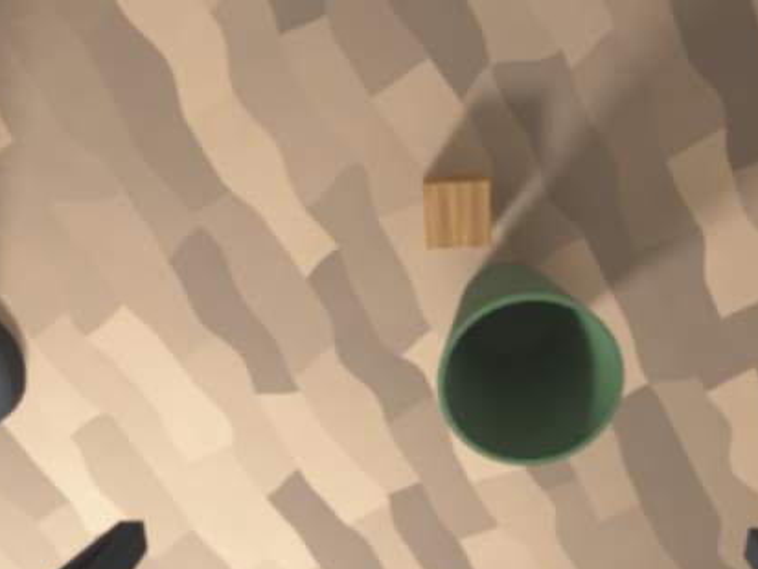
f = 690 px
In this image, how far are the gripper's fingertips from the block? I need it in centimetres. Digits only.
27.1
Left or right: which way must the jaws travel to line up with the cup?
right
Gripper needs to go left or right to reach pixel <655, 507>?
right
I need the approach-axis distance from the fingertips to the cup. I need it in centimetres. Digits only.
28.2
how far forward along the gripper's axis is pixel <655, 507> relative to the finger tips
I need it in centimetres. Digits only.
31.2
